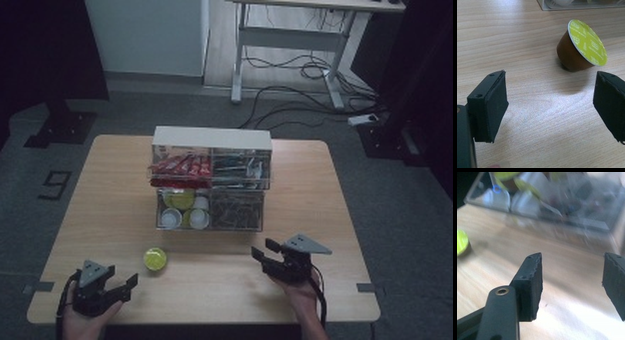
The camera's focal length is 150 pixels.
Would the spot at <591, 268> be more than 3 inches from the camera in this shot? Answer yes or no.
Yes
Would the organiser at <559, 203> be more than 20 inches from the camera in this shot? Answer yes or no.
No
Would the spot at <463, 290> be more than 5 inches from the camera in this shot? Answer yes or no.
Yes
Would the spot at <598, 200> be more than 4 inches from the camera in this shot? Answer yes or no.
Yes
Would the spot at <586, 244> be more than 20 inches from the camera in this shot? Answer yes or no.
No
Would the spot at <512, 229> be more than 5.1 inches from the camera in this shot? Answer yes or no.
Yes
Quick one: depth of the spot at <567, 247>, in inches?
9.1 inches
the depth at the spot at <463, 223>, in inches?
16.6 inches
